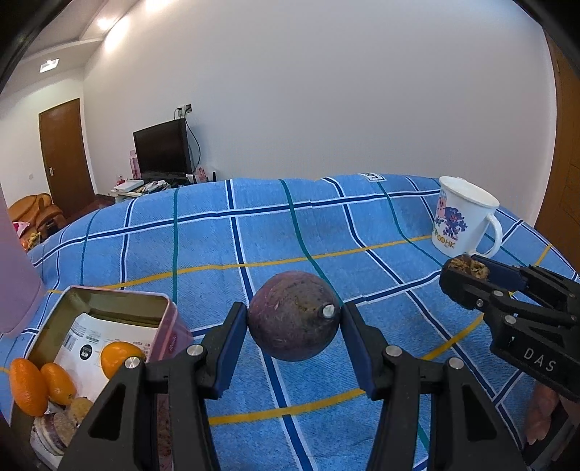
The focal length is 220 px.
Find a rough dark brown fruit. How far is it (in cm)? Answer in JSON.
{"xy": [294, 313], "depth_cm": 9.9}
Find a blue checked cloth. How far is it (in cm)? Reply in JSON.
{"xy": [214, 241], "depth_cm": 25.9}
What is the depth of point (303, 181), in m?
0.315
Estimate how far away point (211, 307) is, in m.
0.192
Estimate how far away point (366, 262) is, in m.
0.250
